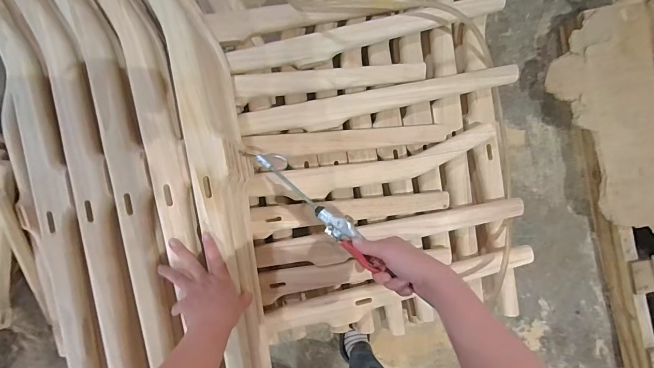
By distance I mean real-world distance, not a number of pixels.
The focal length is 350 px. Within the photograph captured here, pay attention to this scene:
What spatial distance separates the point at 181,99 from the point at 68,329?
1.337 feet

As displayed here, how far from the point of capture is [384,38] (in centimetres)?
72.8

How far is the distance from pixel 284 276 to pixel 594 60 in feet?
2.949

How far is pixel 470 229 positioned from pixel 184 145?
1.882 ft

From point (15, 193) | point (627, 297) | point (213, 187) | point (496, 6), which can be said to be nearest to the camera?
point (213, 187)

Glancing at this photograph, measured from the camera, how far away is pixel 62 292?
56.0 cm

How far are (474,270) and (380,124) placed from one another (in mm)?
351

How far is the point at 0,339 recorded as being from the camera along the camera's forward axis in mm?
1035

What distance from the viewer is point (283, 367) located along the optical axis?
101.7 cm

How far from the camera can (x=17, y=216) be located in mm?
823

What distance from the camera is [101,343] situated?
566 mm

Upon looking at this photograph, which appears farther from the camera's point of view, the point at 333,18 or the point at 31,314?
the point at 31,314

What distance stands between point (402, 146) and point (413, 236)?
188 millimetres

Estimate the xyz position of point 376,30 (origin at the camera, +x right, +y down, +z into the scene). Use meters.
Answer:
(0.103, -0.318, 0.729)

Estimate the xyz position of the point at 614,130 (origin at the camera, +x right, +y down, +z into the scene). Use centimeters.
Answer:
(70.9, -13.2, 86.8)

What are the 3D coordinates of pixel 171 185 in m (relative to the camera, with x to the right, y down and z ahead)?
(-0.242, 0.002, 0.548)

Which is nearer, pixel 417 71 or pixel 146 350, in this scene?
pixel 146 350

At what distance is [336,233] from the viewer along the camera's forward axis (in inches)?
20.22

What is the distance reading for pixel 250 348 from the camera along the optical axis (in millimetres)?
578

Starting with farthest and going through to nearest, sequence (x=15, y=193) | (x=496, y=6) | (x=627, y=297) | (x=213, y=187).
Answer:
(x=627, y=297) → (x=15, y=193) → (x=496, y=6) → (x=213, y=187)

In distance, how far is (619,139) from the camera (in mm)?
866

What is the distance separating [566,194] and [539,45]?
436 millimetres

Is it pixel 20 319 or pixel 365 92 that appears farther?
pixel 20 319
